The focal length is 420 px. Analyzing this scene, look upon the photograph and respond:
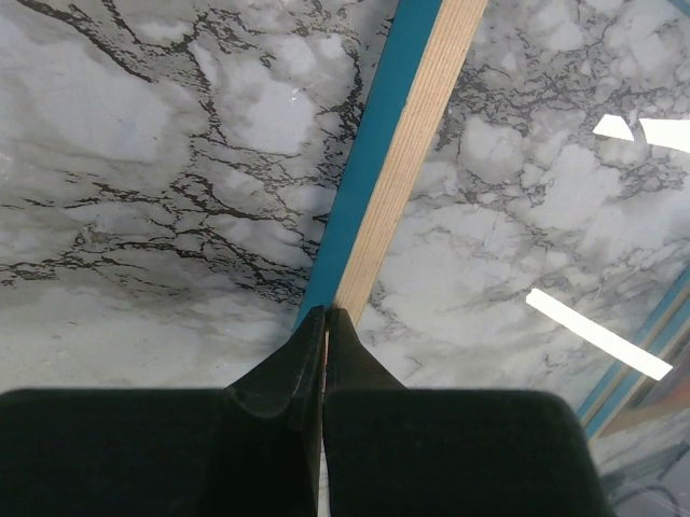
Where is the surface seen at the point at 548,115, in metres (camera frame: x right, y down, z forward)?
(0.082, -0.061, 0.172)

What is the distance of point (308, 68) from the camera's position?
12.1cm

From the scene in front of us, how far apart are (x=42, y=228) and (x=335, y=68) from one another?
93 mm

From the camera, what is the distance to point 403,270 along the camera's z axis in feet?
0.60

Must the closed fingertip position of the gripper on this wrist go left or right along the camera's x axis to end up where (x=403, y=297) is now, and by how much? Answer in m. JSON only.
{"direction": "right", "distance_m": 0.032}

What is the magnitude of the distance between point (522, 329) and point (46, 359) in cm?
23.7

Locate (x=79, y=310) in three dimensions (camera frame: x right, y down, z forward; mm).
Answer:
(-83, 15, 129)

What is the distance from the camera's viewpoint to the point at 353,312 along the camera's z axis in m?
0.15

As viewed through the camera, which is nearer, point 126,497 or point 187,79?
point 126,497

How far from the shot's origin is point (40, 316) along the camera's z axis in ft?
0.41

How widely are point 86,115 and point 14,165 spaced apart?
0.069 feet

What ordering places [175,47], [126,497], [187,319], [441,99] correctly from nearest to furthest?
[126,497] < [175,47] < [441,99] < [187,319]

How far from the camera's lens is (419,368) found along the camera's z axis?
0.753 ft

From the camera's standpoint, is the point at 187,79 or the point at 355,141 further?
the point at 355,141

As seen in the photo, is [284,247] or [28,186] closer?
[28,186]

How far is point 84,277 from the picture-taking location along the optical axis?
12.4 cm

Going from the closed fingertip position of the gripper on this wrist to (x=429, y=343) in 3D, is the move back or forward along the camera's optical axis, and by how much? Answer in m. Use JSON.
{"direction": "forward", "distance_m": 0.072}

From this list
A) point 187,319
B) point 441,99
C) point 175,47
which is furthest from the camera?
point 187,319

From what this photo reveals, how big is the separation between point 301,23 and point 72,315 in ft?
0.36

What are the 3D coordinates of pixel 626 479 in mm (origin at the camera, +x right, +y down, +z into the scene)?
(427, 332, 641)

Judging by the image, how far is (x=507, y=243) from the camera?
8.07 inches

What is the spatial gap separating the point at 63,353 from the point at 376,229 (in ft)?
0.36

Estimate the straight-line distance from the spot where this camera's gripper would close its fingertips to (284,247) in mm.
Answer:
29

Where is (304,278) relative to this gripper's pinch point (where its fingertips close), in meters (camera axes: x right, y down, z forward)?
(-0.010, -0.013, 0.012)

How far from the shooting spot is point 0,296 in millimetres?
117

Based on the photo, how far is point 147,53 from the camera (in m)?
0.10

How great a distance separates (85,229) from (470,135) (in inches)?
5.23
